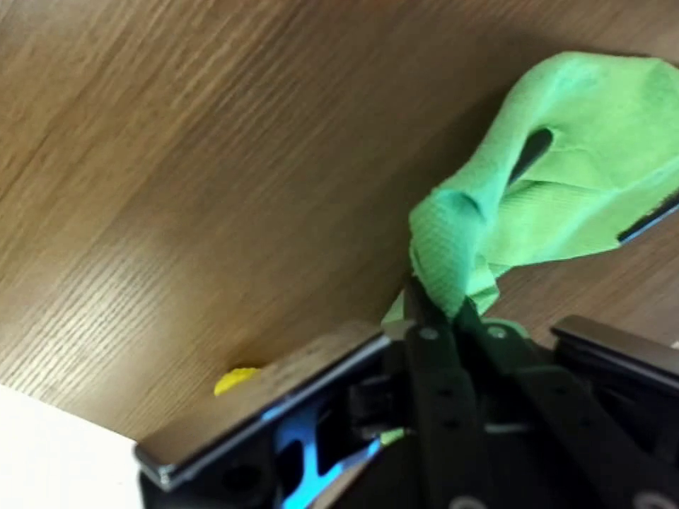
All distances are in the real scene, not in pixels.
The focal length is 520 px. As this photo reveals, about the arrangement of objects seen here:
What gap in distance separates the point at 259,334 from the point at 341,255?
0.240ft

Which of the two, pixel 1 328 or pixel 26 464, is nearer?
pixel 1 328

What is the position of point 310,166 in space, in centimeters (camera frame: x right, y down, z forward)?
(-1.5, -4.5, 26.6)

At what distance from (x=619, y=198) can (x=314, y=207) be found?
16.5 centimetres

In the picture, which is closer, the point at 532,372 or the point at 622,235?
the point at 532,372

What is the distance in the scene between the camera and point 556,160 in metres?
0.262

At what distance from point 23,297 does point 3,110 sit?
104mm

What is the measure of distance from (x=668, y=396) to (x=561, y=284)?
0.759 ft

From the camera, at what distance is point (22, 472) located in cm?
36.5

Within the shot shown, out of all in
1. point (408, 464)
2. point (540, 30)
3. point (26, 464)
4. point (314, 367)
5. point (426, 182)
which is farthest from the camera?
point (26, 464)

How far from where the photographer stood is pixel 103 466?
37.0 cm

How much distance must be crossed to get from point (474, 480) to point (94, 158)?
23.9 cm

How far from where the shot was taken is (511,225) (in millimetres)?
276

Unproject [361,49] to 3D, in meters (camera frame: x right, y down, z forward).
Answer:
(0.010, -0.094, 0.239)

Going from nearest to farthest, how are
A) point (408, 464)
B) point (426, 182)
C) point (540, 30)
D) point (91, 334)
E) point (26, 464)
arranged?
1. point (408, 464)
2. point (540, 30)
3. point (426, 182)
4. point (91, 334)
5. point (26, 464)

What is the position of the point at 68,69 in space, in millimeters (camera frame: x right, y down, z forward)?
(-118, -81, 229)

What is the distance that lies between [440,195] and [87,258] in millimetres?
205

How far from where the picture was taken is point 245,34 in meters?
0.230

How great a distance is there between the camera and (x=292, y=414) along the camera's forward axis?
0.321 feet

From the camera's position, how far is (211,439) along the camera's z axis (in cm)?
9.1

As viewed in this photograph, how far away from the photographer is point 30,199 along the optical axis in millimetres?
259

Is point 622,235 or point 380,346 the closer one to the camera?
point 380,346

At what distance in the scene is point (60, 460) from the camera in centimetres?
36.2
